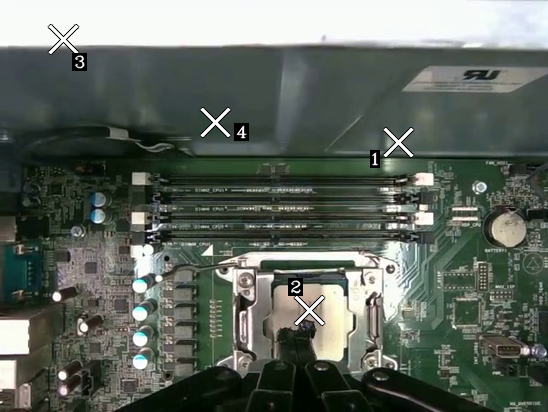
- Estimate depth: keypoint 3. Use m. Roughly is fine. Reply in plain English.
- From where the picture was taken, keypoint 3 is about 0.04m away.
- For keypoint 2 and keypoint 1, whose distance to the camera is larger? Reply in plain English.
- As for keypoint 2 and keypoint 1, the farther away is keypoint 2.
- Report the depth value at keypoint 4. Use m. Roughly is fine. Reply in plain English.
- The distance from the camera to keypoint 4 comes out to 0.13m.
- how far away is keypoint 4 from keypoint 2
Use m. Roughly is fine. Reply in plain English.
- Straight-line distance, keypoint 2 to keypoint 4: 0.11m.
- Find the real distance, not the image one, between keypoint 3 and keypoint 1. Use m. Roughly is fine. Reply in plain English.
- Keypoint 3 and keypoint 1 are 0.15m apart.
